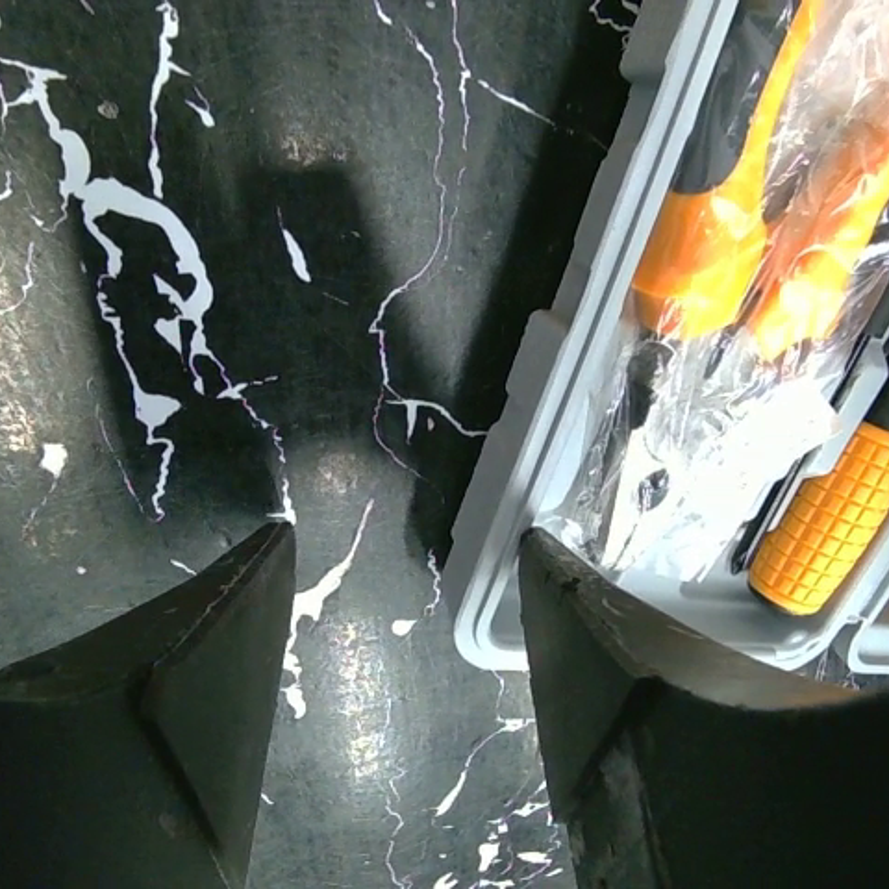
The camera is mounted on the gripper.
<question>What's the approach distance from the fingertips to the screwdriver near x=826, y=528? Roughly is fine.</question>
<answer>about 2 cm</answer>
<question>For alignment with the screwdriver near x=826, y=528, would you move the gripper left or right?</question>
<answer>right</answer>
